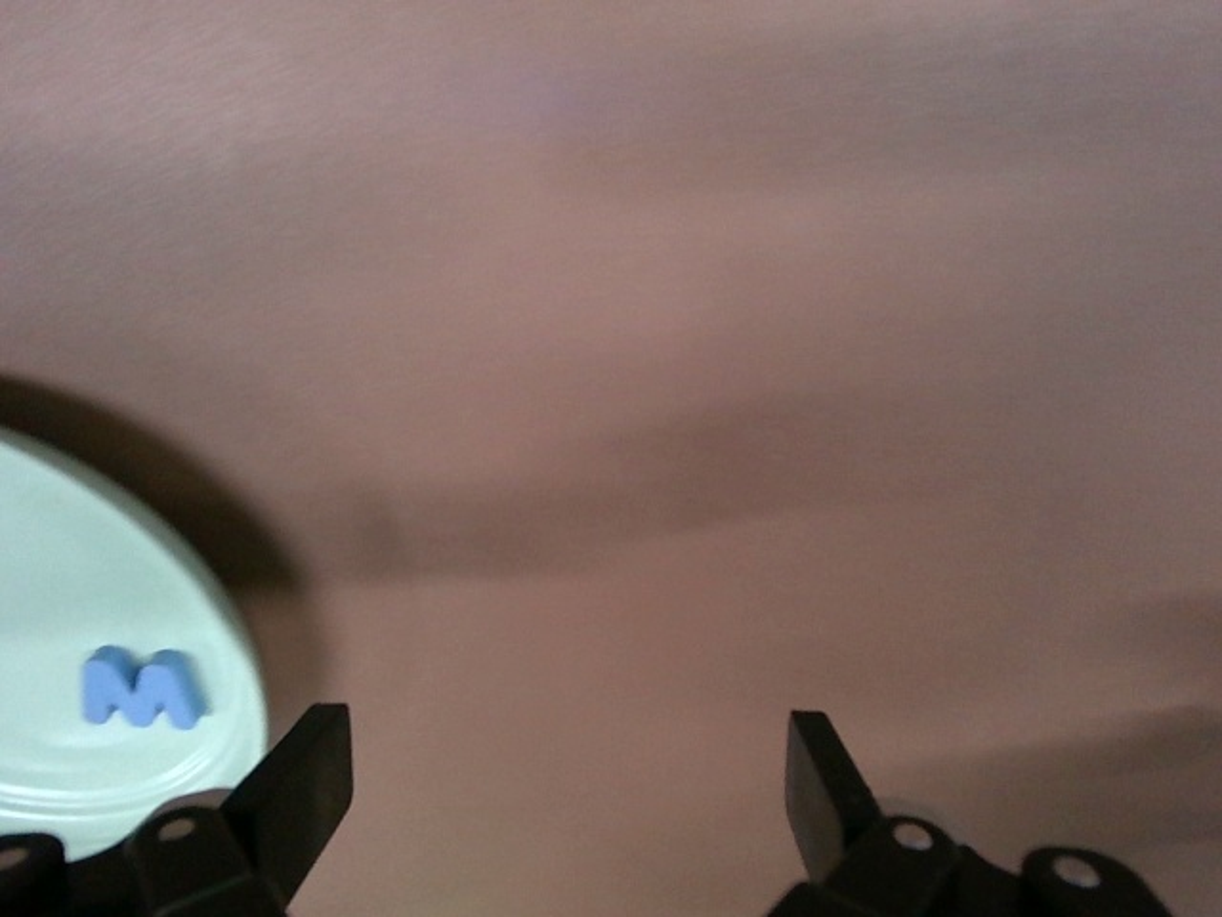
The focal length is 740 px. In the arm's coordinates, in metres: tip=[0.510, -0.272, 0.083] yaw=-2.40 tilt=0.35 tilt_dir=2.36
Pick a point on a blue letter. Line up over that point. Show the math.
Blue letter: at (125, 686)
Going straight down, the gripper lands at: (579, 538)
Error right in the image ≈ -0.161 m
Error up in the image ≈ -0.048 m
Image right, in the arm's axes = (cos(yaw), sin(yaw)) = (cos(-2.40), sin(-2.40)) = (-0.737, -0.675)
Image up, in the arm's axes = (-sin(yaw), cos(yaw)) = (0.675, -0.737)
Move = error right × image right + error up × image up = -0.161 × (-0.737, -0.675) + (-0.048) × (0.675, -0.737) = (0.086, 0.144) m
New position = tip + move = (0.510, -0.272) + (0.086, 0.144) = (0.596, -0.128) m
Length of the move = √(0.086² + 0.144²) = 0.168 m
Already lined up (within 0.02 m)? 0.168 ≥ 0.02, so no
